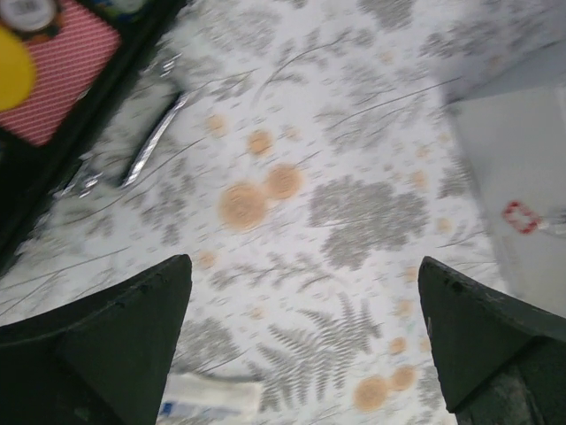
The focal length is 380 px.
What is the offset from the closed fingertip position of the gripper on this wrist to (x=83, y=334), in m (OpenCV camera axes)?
(-0.049, 0.005, -0.067)

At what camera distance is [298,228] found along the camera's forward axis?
339 mm

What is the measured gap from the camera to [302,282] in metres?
0.347

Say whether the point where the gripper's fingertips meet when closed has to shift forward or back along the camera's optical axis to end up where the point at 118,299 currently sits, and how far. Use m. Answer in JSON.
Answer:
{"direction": "back", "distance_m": 0.050}

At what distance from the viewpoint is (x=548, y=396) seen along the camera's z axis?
0.211 feet

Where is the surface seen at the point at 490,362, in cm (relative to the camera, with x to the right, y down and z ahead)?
(4.9, 3.5, 8.6)

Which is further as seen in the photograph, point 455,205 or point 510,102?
point 455,205

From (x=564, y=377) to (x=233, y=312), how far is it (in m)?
0.290

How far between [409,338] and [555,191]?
0.200 meters

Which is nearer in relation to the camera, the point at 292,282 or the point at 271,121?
the point at 271,121

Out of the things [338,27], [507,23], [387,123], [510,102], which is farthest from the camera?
[507,23]

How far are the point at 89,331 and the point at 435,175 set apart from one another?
1.182 feet

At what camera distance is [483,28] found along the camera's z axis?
1.233 ft

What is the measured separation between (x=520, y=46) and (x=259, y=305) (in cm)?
38.5

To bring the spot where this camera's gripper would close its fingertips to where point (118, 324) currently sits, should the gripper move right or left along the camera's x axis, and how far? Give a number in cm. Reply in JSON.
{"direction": "left", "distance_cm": 4.8}

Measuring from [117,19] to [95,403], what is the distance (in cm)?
24.9

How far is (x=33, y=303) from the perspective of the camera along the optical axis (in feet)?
0.924

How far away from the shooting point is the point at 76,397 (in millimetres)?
79

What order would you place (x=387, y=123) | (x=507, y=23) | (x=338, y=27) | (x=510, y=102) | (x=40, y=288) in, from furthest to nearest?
(x=507, y=23) → (x=387, y=123) → (x=338, y=27) → (x=510, y=102) → (x=40, y=288)

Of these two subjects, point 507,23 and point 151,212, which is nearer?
point 151,212

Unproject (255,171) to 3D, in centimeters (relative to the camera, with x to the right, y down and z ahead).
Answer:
(-2.3, -3.4, 32.0)

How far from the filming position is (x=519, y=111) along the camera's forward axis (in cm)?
29.9

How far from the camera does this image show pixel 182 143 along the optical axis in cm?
30.0

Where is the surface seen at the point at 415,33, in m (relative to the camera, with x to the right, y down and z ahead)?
(0.125, -0.169, 0.352)

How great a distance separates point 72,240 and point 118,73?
12.5 cm

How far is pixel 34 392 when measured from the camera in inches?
2.65

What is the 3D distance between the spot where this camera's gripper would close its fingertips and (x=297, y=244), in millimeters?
192
